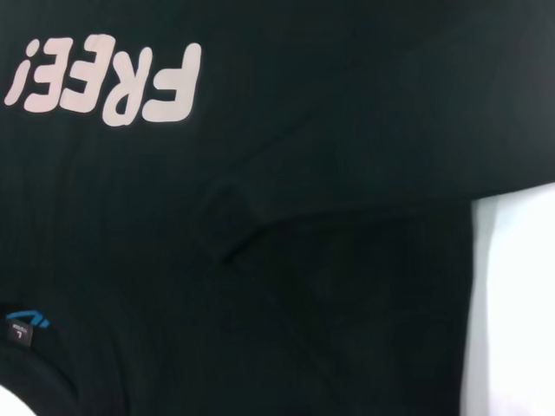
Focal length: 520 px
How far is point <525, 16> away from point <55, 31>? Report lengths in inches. Around 12.0 inches
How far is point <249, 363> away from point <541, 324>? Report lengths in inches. Around 4.9 inches
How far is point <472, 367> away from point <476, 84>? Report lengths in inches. Around 4.5 inches
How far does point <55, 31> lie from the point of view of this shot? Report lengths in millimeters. Around 371 millimeters
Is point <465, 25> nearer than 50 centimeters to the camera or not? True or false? True
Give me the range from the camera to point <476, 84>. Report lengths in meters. Around 0.220 meters
